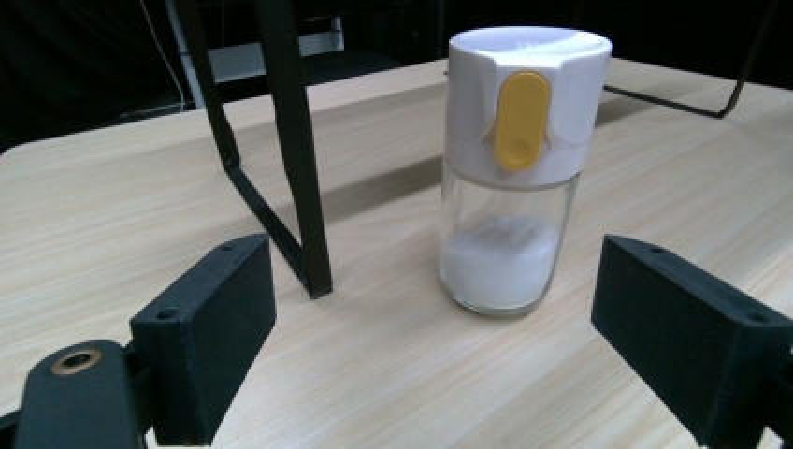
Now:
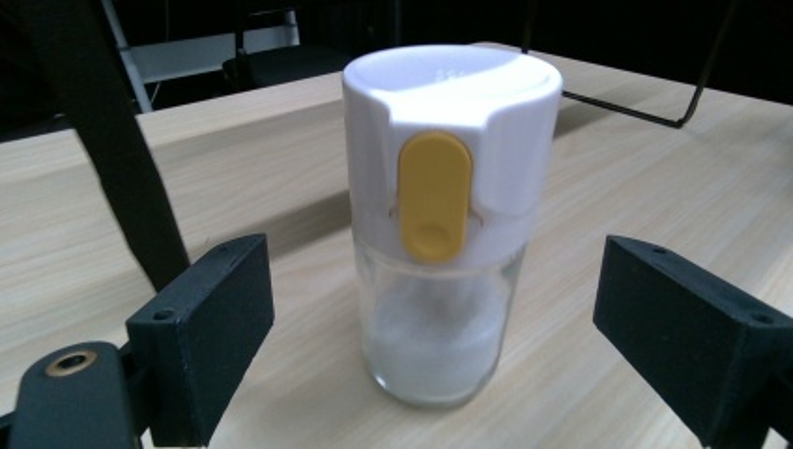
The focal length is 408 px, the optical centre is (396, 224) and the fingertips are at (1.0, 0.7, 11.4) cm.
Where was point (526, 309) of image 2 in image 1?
[572, 256]
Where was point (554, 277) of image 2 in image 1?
[596, 234]
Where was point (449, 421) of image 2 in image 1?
[510, 329]
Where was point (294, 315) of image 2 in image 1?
[376, 254]
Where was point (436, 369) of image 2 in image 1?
[503, 278]
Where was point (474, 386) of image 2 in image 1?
[532, 299]
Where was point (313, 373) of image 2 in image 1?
[397, 293]
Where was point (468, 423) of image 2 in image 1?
[526, 330]
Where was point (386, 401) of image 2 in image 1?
[459, 313]
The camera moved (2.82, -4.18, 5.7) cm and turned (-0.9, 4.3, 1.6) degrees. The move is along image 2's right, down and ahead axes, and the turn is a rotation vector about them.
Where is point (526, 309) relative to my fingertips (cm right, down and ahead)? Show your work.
Match in image 1: (572, 256)
Lens distortion: small
With the camera's turn undone = (572, 256) rotated by (0.9, -4.3, -1.6) degrees = (537, 244)
Parallax in y = 244 - 309 = -65 px
Pixels from centre = 244 - 224 = 20 px
Depth = (focal length * move down - pixels from centre * move ahead) / parallax = (408 * (-4.18) - 20 * 5.7) / (-65) = (-1705.44 - 114) / (-65) = -1819.44 / (-65) = 28.0 cm
Right of the camera = (x - centre x) * depth / focal length = (526 - 396) * 28.0 / 408 = 8.9 cm
Down from the camera = (y - centre y) * depth / focal length = (309 - 224) * 28.0 / 408 = 5.8 cm
From the fingertips = (right, down, depth) - fingertips = (8.9, 5.8, 28.0) - (1.0, 0.7, 11.4) = (7.9, 5.1, 16.6) cm
Between the fingers? no
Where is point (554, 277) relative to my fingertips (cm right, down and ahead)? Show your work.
Match in image 1: (596, 234)
Lens distortion: small
With the camera's turn undone = (596, 234) rotated by (0.9, -4.3, -1.6) degrees = (559, 222)
Parallax in y = 222 - 277 = -55 px
Pixels from centre = 222 - 224 = -2 px
Depth = (focal length * move down - pixels from centre * move ahead) / parallax = (408 * (-4.18) - (-2) * 5.7) / (-55) = (-1705.44 - (-11.4)) / (-55) = -1694.04 / (-55) = 30.8 cm
Right of the camera = (x - centre x) * depth / focal length = (554 - 396) * 30.8 / 408 = 11.9 cm
Down from the camera = (y - centre y) * depth / focal length = (277 - 224) * 30.8 / 408 = 4.0 cm
From the fingertips = (right, down, depth) - fingertips = (11.9, 4.0, 30.8) - (1.0, 0.7, 11.4) = (10.9, 3.3, 19.4) cm
Between the fingers? no
